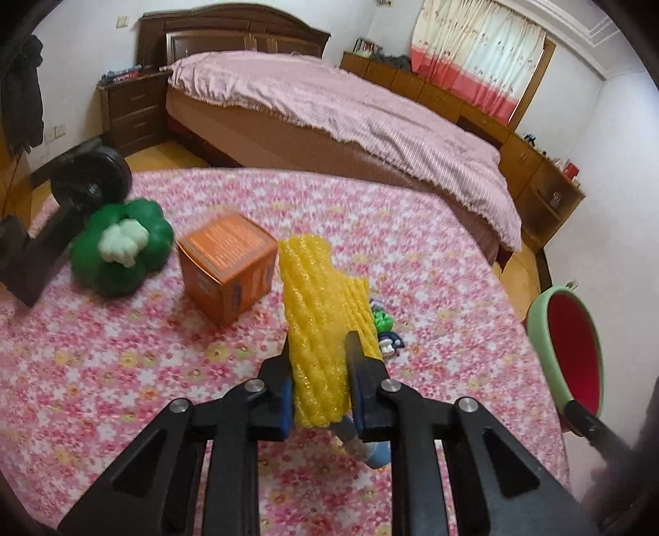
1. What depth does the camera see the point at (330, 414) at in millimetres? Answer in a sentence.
Judging by eye, the point at (330, 414) is 85 mm from the camera.
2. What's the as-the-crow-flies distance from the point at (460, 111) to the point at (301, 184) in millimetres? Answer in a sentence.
The direct distance between the point at (460, 111) and the point at (301, 184) works out to 2982 mm.
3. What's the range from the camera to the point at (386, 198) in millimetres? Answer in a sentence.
Seen from the camera, the point at (386, 198) lies at a depth of 306 mm.
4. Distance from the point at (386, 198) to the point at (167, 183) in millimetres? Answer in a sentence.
A straight line from the point at (167, 183) to the point at (386, 198) would be 262 mm long.
